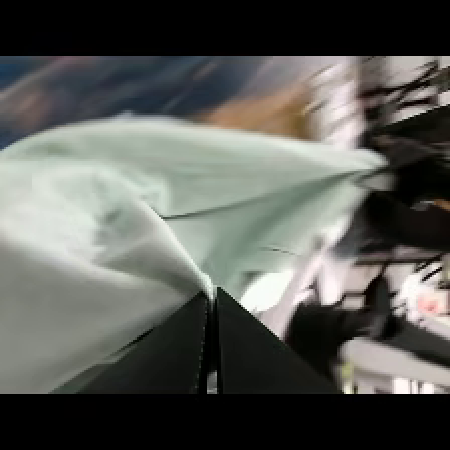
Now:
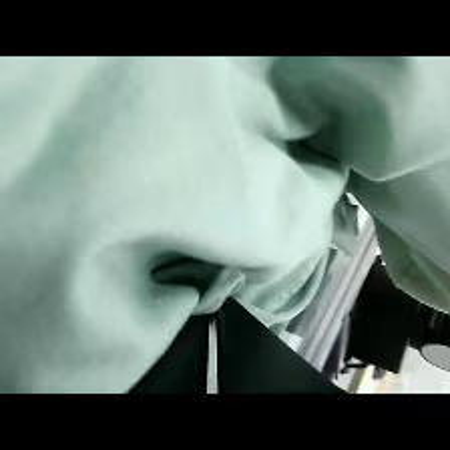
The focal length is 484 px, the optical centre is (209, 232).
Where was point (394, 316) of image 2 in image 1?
[324, 331]
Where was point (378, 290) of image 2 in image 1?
[309, 315]
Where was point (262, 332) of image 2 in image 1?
on the gripper
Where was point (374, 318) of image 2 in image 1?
[312, 338]
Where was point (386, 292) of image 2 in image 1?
[315, 315]
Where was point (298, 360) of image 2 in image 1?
on the gripper
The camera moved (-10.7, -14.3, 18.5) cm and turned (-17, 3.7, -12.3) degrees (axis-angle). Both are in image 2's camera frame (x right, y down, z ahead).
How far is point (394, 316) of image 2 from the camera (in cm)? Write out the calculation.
In image 1: (324, 331)
Lens distortion: small
Corrected for the turn = (324, 331) rotated by (17, -3.7, 12.3) degrees = (282, 205)
Disparity in x = 282 − 394 = -112 px
Pixels from centre = 282 − 209 = 73 px
Depth = (focal length × move right − pixels from centre × move ahead) ÷ disparity = (484 × (-10.7) − 73 × 18.5) ÷ (-112) = (-5178.8 − 1350.5) ÷ (-112) = -6529.3 ÷ (-112) = 58.3 cm
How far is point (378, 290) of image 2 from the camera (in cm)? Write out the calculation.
In image 1: (309, 315)
Lens distortion: small
Corrected for the turn = (309, 315) rotated by (17, -3.7, 12.3) degrees = (272, 187)
Disparity in x = 272 − 378 = -106 px
Pixels from centre = 272 − 209 = 63 px
Depth = (focal length × move right − pixels from centre × move ahead) ÷ disparity = (484 × (-10.7) − 63 × 18.5) ÷ (-106) = (-5178.8 − 1165.5) ÷ (-106) = -6344.3 ÷ (-106) = 59.9 cm
